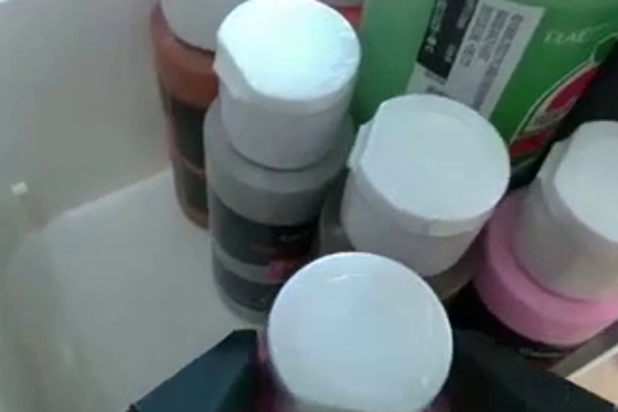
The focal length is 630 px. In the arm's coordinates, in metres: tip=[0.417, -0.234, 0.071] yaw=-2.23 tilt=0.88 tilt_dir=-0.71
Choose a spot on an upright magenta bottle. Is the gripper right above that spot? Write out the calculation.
Upright magenta bottle: pixel (353, 349)
Going straight down, the gripper lands at: (367, 363)
Offset right in the picture ≈ -0.005 m
Offset up in the picture ≈ -0.005 m (measured in the arm's xy plane; from this camera angle, the point appears above the landing spot)
Picture right, in the arm's axes = (cos(yaw), sin(yaw)) = (cos(-2.23), sin(-2.23)) = (-0.612, -0.790)
Picture up, in the arm's axes = (-sin(yaw), cos(yaw)) = (0.790, -0.612)
Move = offset right × picture right + offset up × picture up = -0.005 × (-0.612, -0.790) + (-0.005) × (0.790, -0.612) = (-0.001, 0.007) m
New position = tip + move = (0.417, -0.234) + (-0.001, 0.007) = (0.416, -0.227) m
Distance to move = √((-0.001)² + 0.007²) = 0.007 m
Lined up (within 0.02 m)? 0.007 < 0.02, so yes
